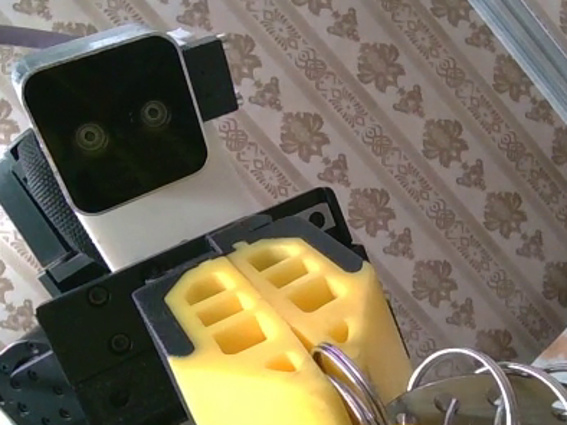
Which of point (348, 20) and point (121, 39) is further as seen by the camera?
point (348, 20)

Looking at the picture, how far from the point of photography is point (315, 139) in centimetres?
75.7

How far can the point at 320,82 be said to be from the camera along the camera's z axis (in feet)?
2.486

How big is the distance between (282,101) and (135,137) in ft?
1.992

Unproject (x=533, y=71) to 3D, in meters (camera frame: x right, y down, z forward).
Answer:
(0.351, -0.198, 0.778)

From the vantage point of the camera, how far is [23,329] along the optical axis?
71.4cm

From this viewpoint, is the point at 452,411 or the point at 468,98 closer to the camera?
the point at 452,411

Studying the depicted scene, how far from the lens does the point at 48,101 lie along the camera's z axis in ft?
0.475

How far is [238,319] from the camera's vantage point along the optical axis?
0.413 feet

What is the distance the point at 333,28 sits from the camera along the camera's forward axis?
760mm

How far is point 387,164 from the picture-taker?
767mm

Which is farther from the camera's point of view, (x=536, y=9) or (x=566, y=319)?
(x=566, y=319)

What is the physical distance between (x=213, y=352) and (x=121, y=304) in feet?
0.187

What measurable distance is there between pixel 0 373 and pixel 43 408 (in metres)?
0.029

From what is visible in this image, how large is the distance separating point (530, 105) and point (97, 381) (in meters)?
0.773

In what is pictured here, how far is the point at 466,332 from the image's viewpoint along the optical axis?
779mm

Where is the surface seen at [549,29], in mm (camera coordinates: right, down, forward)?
(359, -247, 749)

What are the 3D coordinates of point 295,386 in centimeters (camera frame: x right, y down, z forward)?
(0.2, 3.2, 10.3)

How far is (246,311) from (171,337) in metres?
0.017

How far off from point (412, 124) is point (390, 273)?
0.206m

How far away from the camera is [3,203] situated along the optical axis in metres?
0.253

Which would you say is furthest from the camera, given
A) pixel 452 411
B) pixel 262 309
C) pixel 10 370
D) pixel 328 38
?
pixel 328 38

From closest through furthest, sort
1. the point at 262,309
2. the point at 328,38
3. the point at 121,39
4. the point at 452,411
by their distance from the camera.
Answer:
the point at 452,411
the point at 262,309
the point at 121,39
the point at 328,38
